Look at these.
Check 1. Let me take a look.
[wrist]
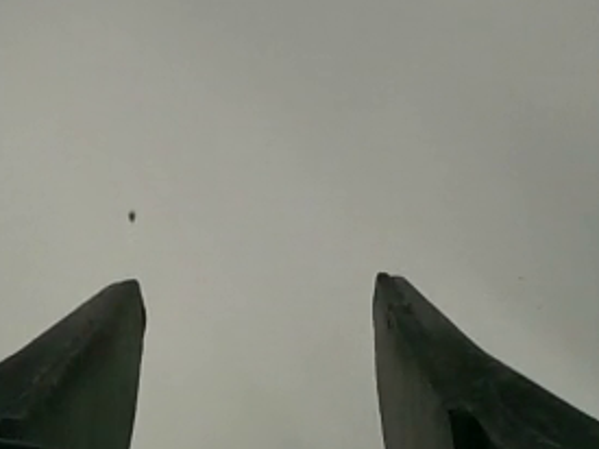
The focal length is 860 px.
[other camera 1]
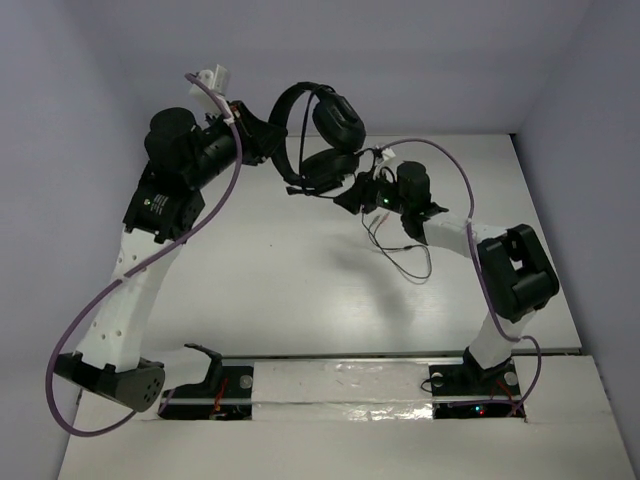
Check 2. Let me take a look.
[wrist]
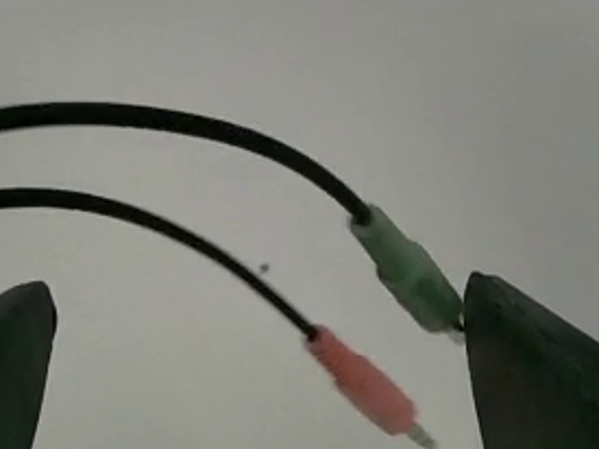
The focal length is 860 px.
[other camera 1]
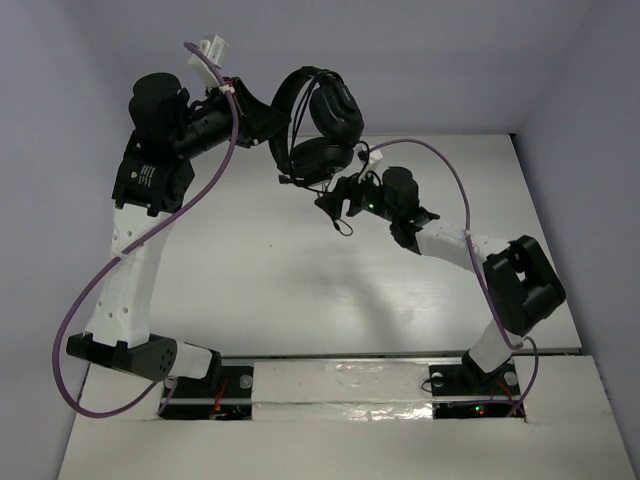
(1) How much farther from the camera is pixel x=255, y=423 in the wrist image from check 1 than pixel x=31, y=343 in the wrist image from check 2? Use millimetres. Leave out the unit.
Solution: 175
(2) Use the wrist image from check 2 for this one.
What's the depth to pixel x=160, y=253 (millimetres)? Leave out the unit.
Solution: 402
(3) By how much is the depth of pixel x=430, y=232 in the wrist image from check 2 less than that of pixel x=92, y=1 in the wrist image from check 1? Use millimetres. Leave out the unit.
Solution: 97
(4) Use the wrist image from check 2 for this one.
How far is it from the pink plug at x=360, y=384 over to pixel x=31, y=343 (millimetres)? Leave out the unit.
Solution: 210
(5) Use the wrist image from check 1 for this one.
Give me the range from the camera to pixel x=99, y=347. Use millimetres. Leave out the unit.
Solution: 115
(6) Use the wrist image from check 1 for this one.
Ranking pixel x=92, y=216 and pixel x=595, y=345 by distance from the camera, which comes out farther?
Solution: pixel x=92, y=216
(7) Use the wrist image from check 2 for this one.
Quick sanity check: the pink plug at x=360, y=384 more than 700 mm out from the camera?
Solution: nope
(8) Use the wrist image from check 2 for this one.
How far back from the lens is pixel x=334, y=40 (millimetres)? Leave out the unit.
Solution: 411
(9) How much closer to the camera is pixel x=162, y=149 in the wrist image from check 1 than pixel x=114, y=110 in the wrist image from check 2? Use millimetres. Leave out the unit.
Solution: 74
